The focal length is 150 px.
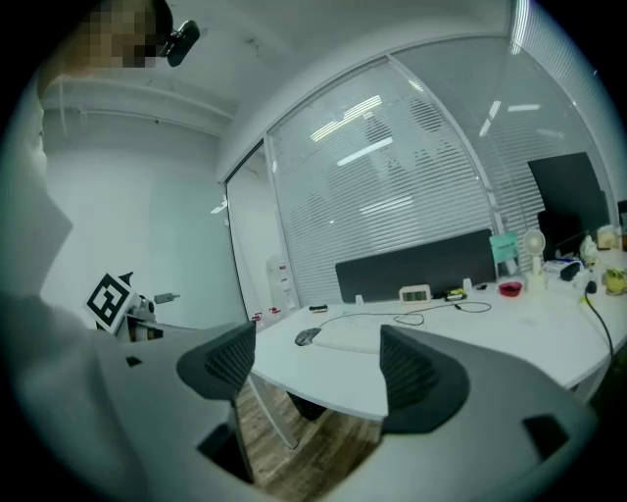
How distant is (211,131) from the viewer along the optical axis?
1697 mm

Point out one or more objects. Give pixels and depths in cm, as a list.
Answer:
- keyboard (357, 337): 42.4 cm
- mouse (307, 337): 49.7 cm

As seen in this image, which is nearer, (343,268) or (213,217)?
(343,268)

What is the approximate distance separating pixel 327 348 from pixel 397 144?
1.05 meters

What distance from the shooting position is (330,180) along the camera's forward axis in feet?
2.96

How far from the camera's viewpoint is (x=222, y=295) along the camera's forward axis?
4.808ft

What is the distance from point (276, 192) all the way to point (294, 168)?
0.807 ft

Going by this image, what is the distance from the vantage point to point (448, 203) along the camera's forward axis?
1.820 feet

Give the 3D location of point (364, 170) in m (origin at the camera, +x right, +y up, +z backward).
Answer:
(0.294, 0.477, -0.781)

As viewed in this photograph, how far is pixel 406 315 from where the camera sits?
0.50 meters

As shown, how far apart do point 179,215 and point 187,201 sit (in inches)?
8.00

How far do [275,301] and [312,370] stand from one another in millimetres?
2004

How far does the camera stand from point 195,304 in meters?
1.23

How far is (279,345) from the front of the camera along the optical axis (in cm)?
51.5

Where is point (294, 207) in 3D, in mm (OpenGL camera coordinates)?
(-153, 327, -1068)

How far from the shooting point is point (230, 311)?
58.27 inches

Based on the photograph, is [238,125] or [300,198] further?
[238,125]

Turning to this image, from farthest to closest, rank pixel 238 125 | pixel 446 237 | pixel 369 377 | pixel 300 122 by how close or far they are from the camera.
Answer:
1. pixel 238 125
2. pixel 300 122
3. pixel 446 237
4. pixel 369 377
